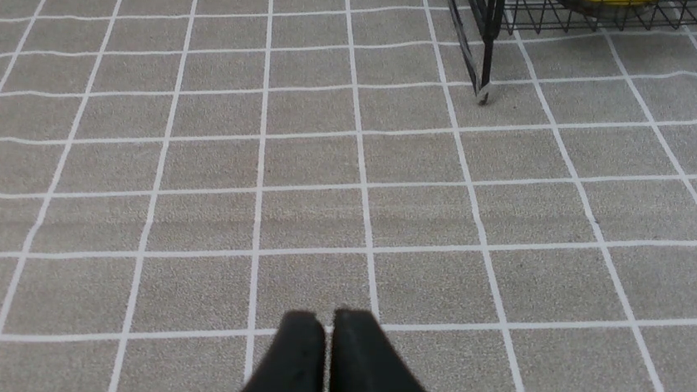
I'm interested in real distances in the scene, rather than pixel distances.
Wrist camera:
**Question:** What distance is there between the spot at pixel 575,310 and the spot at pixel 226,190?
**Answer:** They're about 15.9 centimetres apart.

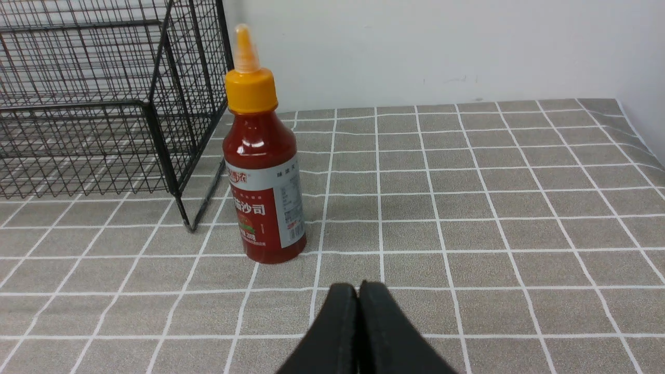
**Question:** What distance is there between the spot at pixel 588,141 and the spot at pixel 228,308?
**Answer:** They're about 39.7 centimetres apart.

